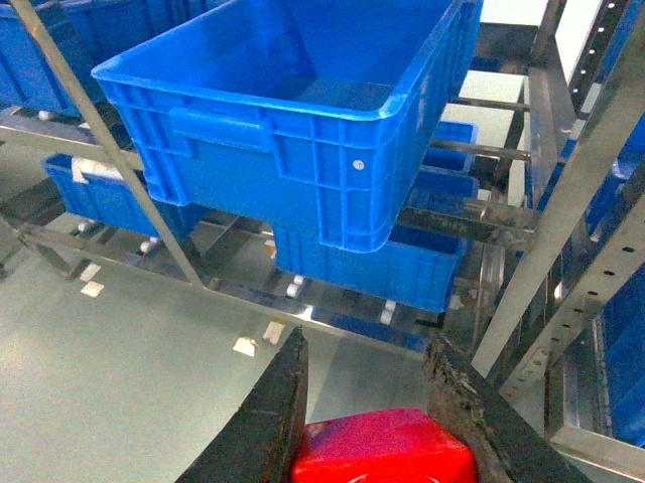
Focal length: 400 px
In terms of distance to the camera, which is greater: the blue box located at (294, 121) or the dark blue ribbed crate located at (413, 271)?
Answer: the dark blue ribbed crate
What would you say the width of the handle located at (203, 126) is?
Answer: 27 millimetres
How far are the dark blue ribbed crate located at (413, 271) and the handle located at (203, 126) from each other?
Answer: 562 millimetres
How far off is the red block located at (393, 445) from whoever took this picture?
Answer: 71 millimetres
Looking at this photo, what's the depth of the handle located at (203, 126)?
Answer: 379 millimetres
